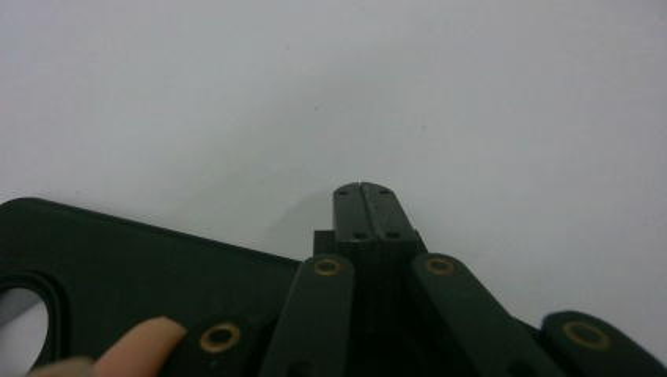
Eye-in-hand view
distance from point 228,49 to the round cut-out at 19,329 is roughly 128 millimetres
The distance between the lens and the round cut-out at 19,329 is 100 millimetres.
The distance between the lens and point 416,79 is 143 millimetres.
